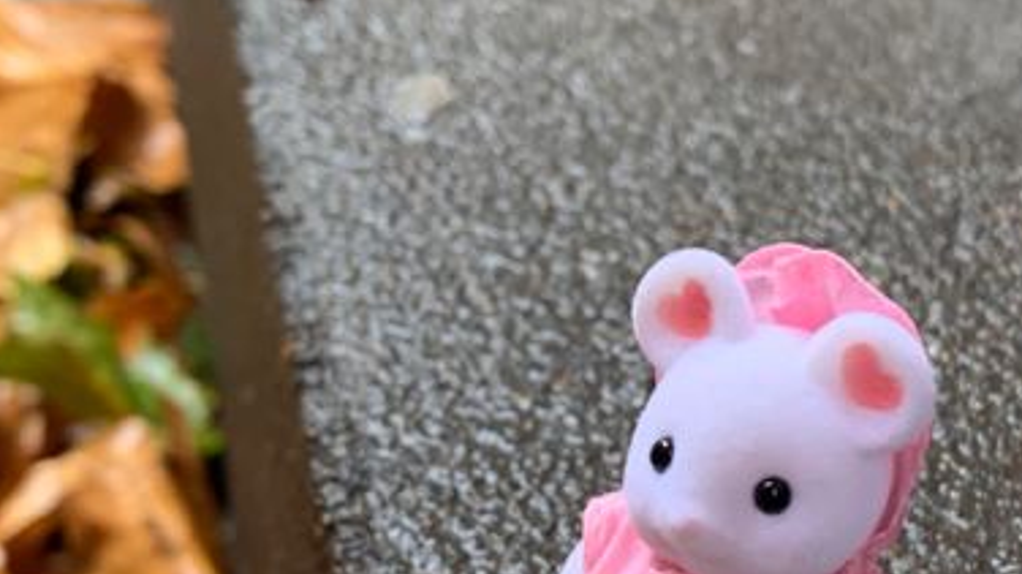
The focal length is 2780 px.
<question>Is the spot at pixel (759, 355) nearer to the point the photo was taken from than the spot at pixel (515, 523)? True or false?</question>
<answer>true</answer>
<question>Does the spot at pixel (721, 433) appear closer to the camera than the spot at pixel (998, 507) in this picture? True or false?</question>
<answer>true</answer>
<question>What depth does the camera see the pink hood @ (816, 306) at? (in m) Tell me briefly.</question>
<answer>It's 0.281 m away.</answer>
